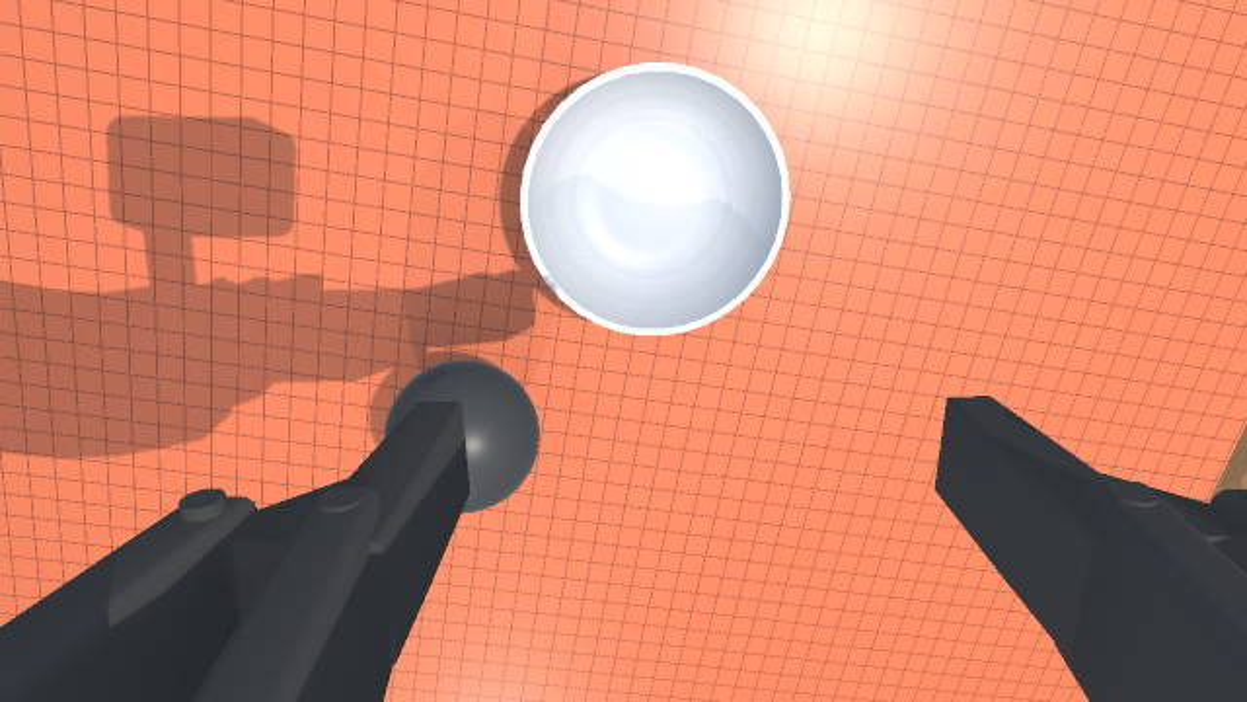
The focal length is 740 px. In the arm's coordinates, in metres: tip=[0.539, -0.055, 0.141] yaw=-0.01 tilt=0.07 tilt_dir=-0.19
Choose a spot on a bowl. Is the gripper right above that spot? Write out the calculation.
Bowl: pixel (655, 199)
Going straight down, the gripper lands at: (622, 217)
Gap right in the image ≈ 0.015 m
Gap up in the image ≈ 0.007 m
Image right, in the arm's axes = (cos(yaw), sin(yaw)) = (cos(-0.01), sin(-0.01)) = (1.000, -0.010)
Image up, in the arm's axes = (-sin(yaw), cos(yaw)) = (0.010, 1.000)
Move = gap right · image right + gap up · image up = 0.015 · (1.000, -0.010) + 0.007 · (0.010, 1.000) = (0.015, 0.007) m
Target = tip + move = (0.539, -0.055) + (0.015, 0.007) = (0.554, -0.048) m
Distance to move = √(0.015² + 0.007²) = 0.017 m
Lined up (within 0.02 m)? 0.017 < 0.02, so yes
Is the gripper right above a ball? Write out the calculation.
Ball: pixel (488, 424)
Going straight down, the gripper lands at: (622, 217)
Gap right in the image ≈ -0.058 m
Gap up in the image ≈ -0.073 m
Image right, in the arm's axes = (cos(yaw), sin(yaw)) = (cos(-0.01), sin(-0.01)) = (1.000, -0.010)
Image up, in the arm's axes = (-sin(yaw), cos(yaw)) = (0.010, 1.000)
Move = gap right · image right + gap up · image up = -0.058 · (1.000, -0.010) + (-0.073) · (0.010, 1.000) = (-0.059, -0.072) m
Target = tip + move = (0.539, -0.055) + (-0.059, -0.072) = (0.480, -0.127) m
Distance to move = √((-0.059)² + (-0.072)²) = 0.093 m
Lined up (within 0.02 m)? 0.093 ≥ 0.02, so no
